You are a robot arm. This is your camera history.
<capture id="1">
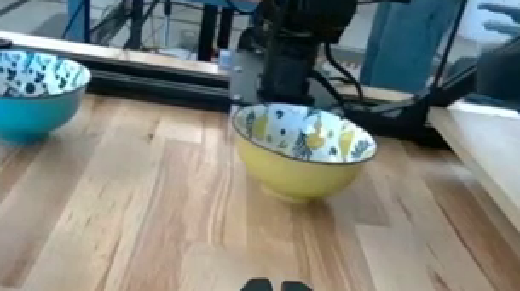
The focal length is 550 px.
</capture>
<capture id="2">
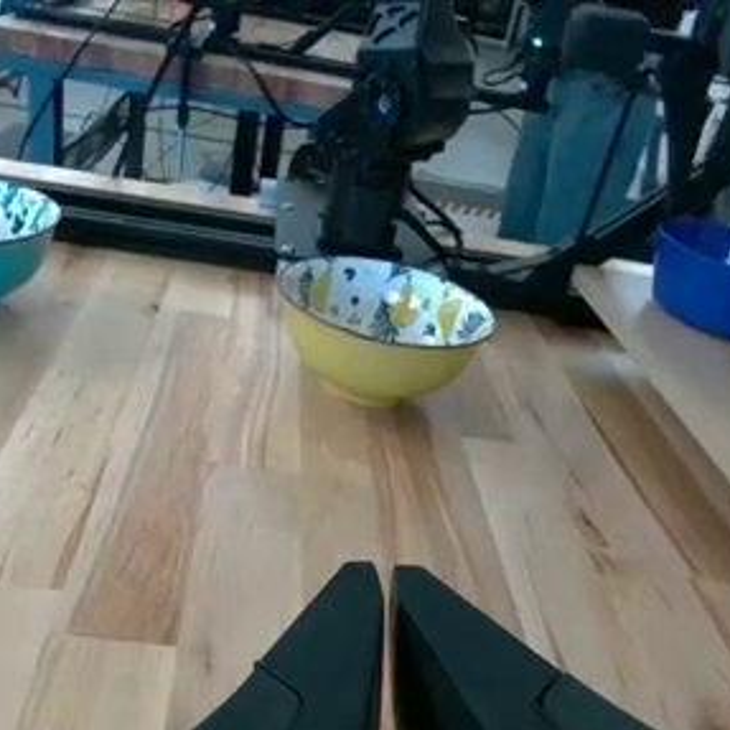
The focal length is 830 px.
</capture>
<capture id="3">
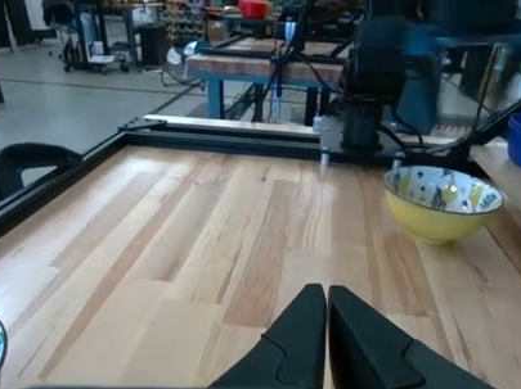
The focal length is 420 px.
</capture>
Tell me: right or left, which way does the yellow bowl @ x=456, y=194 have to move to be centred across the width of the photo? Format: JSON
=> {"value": "left"}
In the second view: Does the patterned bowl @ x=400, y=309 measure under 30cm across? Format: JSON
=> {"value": true}
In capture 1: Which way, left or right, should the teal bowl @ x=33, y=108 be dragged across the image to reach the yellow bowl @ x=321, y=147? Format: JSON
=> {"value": "right"}
